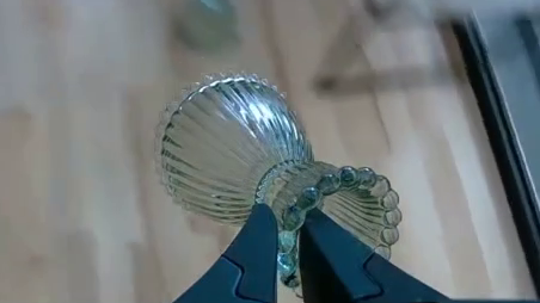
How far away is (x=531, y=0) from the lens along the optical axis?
33.2 cm

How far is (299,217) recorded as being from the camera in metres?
0.097

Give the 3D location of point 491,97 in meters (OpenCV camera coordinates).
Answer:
(0.256, -0.063, 0.458)

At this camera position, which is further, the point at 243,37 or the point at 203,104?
the point at 243,37

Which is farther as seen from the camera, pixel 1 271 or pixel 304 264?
pixel 1 271

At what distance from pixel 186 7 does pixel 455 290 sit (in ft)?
1.367

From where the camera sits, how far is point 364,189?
117 millimetres

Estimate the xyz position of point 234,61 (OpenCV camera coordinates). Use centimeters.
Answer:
(-3.8, -9.7, 42.1)

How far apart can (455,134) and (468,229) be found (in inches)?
4.28

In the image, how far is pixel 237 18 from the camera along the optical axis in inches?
17.12

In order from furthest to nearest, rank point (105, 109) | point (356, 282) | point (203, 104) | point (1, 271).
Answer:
point (105, 109) > point (1, 271) > point (203, 104) > point (356, 282)

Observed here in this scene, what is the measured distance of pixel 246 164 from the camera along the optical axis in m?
0.133

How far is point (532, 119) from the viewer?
463 millimetres

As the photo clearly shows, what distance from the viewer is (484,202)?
440mm

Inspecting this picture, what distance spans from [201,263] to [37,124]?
204mm

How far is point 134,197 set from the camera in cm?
36.4

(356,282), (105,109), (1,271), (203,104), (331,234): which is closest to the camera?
(356,282)

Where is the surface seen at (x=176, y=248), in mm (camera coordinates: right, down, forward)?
(-88, 91, 360)

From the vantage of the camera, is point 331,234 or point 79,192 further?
point 79,192

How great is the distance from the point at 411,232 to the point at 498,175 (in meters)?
0.132

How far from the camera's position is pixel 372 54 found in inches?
18.06

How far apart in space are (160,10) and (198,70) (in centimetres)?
8.1

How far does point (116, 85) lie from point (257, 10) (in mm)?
177
